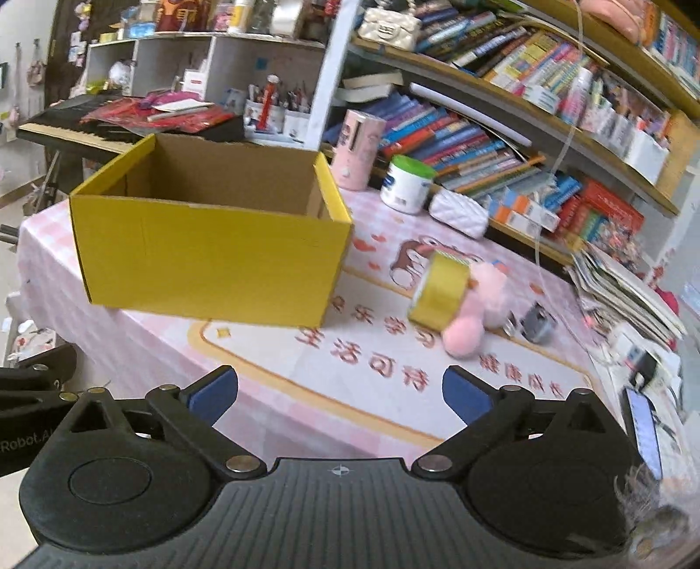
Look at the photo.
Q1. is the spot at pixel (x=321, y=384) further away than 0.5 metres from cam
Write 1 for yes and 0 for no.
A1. 0

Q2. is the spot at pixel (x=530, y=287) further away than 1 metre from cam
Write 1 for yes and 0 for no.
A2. 0

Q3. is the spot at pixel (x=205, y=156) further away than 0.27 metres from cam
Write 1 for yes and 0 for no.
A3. 1

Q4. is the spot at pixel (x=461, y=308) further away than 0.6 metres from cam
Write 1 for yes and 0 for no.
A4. 0

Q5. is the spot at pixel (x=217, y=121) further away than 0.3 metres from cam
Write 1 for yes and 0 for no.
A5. 1

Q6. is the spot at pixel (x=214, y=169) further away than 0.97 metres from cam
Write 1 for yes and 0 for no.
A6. 0

